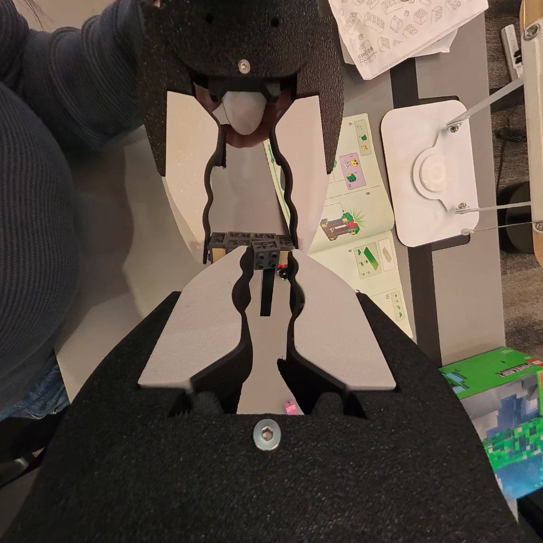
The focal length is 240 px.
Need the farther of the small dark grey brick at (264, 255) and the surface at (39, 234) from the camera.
the surface at (39, 234)
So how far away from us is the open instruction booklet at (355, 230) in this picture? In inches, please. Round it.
15 inches
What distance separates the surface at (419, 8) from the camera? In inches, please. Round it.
13 inches
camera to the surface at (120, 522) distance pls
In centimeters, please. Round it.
4 centimeters
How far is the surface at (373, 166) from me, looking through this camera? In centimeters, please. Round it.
39 centimeters
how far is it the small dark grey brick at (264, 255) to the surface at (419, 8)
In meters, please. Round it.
0.45 meters
